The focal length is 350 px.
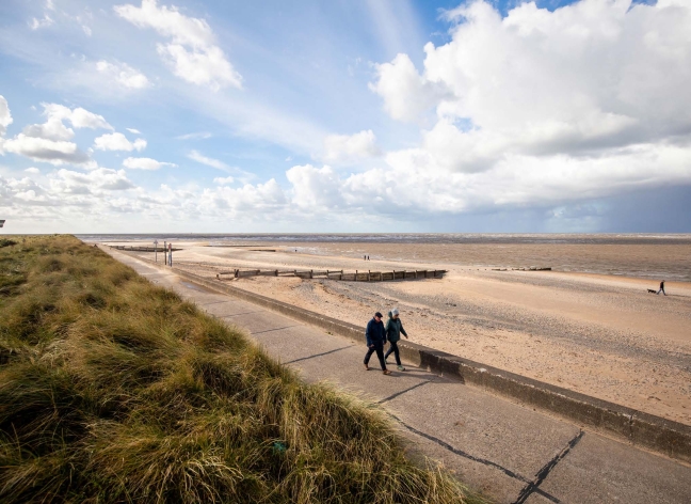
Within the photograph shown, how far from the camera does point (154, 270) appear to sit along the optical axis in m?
21.4

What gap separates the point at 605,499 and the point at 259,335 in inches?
253

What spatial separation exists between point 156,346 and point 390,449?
357cm

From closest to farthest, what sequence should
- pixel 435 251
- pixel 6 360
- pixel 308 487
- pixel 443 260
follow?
pixel 308 487 → pixel 6 360 → pixel 443 260 → pixel 435 251

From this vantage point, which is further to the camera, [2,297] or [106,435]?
[2,297]

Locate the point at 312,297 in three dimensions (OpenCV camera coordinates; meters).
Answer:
(-1.50, 2.09, 16.03)

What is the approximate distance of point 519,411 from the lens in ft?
15.3

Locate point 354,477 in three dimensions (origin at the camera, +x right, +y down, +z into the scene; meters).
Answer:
(0.08, 1.89, 2.92)

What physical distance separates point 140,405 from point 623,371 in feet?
33.0

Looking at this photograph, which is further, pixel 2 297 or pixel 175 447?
pixel 2 297

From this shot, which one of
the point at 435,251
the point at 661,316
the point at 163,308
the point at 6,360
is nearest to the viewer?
the point at 6,360

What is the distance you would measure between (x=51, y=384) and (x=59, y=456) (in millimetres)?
986

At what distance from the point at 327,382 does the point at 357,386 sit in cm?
86

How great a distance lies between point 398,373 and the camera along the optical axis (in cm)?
603

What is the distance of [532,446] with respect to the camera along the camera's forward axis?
388 cm

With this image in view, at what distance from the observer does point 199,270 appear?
88.3 feet

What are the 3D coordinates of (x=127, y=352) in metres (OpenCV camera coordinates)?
(-2.73, 1.26, 4.36)

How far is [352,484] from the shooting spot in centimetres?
291

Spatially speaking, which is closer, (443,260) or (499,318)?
(499,318)

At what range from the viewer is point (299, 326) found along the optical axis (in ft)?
28.8

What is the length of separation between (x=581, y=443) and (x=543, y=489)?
1.12 metres

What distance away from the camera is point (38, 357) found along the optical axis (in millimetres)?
4227

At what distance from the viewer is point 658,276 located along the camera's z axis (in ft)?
102
